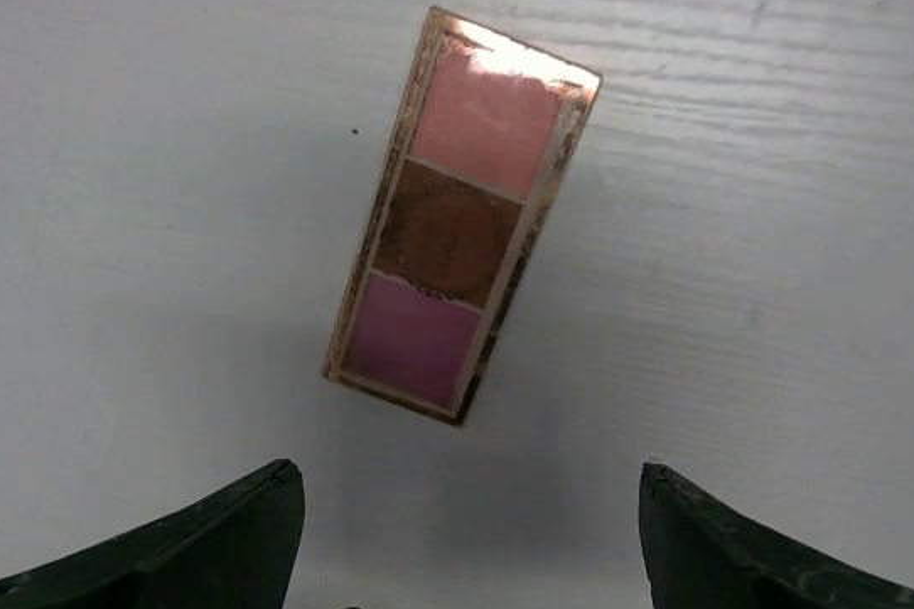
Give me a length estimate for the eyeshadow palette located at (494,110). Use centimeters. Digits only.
11
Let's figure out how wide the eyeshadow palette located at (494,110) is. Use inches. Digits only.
2
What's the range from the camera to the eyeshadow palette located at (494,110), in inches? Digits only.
7
